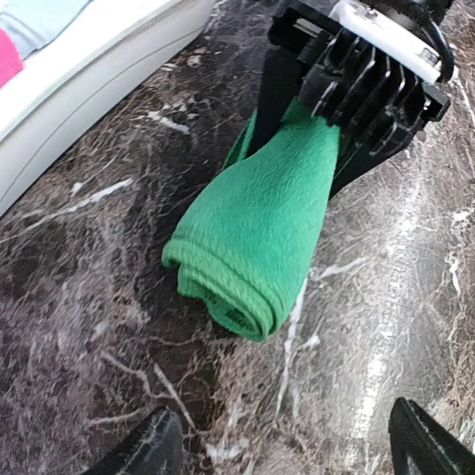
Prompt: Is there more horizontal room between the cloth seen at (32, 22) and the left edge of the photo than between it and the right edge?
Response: No.

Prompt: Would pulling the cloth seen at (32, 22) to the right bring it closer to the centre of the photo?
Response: Yes.

